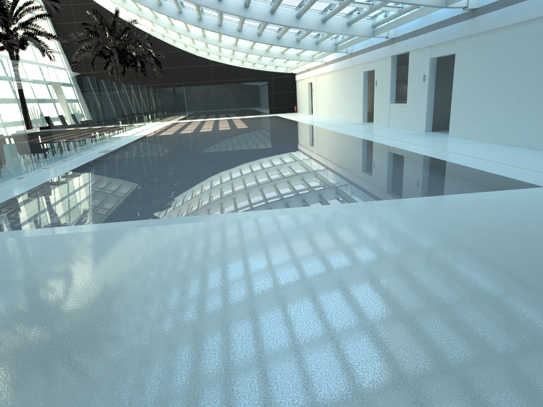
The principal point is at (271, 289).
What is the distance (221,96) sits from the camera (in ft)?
129

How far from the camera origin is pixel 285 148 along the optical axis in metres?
14.1

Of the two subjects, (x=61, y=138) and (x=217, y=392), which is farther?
(x=61, y=138)

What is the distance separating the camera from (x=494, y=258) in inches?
158

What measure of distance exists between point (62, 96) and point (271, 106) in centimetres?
2887

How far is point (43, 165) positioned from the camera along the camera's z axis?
12.9 metres

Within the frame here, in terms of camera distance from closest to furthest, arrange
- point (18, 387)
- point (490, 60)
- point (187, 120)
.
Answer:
point (18, 387), point (490, 60), point (187, 120)

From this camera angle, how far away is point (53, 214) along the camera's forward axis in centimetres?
707

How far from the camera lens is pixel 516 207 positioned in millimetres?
5608

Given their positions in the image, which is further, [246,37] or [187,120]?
[187,120]

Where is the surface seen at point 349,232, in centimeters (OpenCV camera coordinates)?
(85, -62, 504)

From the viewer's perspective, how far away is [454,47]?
1323 cm

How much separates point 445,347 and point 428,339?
121mm

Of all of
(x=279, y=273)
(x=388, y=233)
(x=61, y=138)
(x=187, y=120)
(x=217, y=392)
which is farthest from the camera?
(x=187, y=120)

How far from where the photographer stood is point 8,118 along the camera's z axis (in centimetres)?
1104

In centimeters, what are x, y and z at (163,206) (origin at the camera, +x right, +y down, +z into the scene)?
(-166, -127, 709)

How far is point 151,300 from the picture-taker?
142 inches

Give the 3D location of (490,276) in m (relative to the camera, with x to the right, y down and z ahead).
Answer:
(1.73, -0.10, 3.64)

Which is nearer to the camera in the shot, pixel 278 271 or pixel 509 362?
pixel 509 362

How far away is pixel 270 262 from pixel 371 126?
17517 mm

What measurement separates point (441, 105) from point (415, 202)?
480 inches

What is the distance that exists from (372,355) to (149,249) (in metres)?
3.00

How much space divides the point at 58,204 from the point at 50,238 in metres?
2.58
